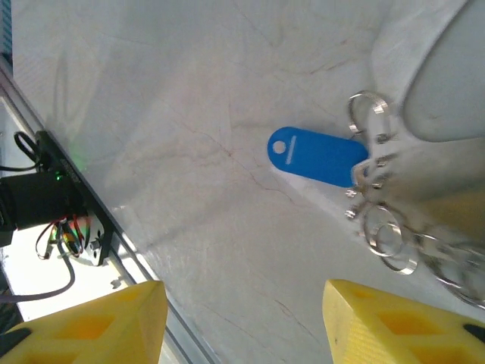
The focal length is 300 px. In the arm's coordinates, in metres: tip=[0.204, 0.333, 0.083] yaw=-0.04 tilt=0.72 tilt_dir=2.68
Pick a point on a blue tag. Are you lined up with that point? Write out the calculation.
Blue tag: pixel (317, 158)
Spot straight below the gripper: (336, 230)
Offset right in the picture ≈ -0.006 m
Offset up in the picture ≈ 0.037 m
Picture right, in the arm's axes = (cos(yaw), sin(yaw)) = (cos(-0.04), sin(-0.04)) = (0.999, -0.040)
Picture up, in the arm's axes = (-sin(yaw), cos(yaw)) = (0.040, 0.999)
Move = offset right × picture right + offset up × picture up = -0.006 × (0.999, -0.040) + 0.037 × (0.040, 0.999) = (-0.005, 0.037) m
New position = tip + move = (0.204, 0.333) + (-0.005, 0.037) = (0.199, 0.370) m
Length of the move = √((-0.005)² + 0.037²) = 0.037 m
Lined up (within 0.02 m)? 0.037 ≥ 0.02, so no
